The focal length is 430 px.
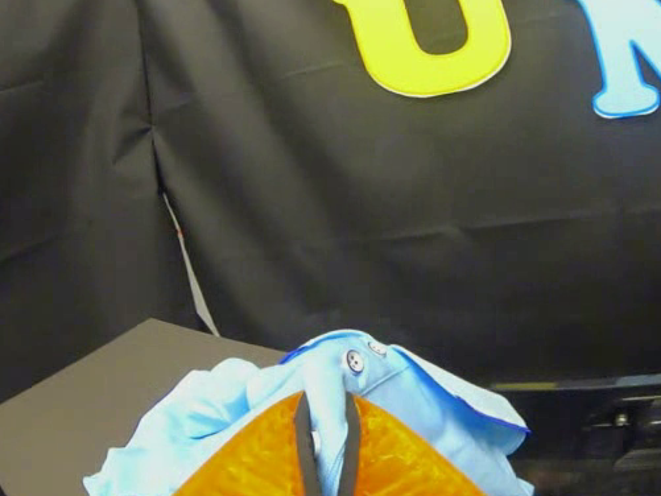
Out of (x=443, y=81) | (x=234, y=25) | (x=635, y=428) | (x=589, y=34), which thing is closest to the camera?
(x=635, y=428)

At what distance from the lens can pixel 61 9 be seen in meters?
0.726

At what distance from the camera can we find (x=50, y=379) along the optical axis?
0.371 m

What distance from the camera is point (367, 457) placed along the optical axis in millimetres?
100

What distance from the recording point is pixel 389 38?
702 mm

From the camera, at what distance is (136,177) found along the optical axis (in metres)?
0.891

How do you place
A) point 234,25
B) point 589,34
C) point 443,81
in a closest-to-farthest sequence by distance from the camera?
1. point 589,34
2. point 443,81
3. point 234,25

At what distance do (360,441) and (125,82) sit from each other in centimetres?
102.8

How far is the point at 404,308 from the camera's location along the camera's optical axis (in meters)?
0.878

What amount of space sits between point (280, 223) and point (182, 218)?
0.766ft

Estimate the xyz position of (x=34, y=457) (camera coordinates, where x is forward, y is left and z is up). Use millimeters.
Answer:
(254, 245, -204)

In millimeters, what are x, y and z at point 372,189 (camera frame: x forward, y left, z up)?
(819, -81, 129)

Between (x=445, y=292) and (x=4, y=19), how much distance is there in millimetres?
1213

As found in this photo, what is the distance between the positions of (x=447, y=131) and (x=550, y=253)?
31.3cm

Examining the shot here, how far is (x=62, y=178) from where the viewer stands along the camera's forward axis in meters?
0.780

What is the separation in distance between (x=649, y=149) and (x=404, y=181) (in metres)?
0.453

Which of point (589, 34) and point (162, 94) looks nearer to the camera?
point (589, 34)

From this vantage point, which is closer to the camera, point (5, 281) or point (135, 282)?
point (5, 281)

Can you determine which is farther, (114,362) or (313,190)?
(313,190)

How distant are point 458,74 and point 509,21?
0.147 meters

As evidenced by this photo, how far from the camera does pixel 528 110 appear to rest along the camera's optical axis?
636 millimetres

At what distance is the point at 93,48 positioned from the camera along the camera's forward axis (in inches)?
31.39

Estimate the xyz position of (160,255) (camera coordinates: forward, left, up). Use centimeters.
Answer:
(92.5, 38.4, -2.2)
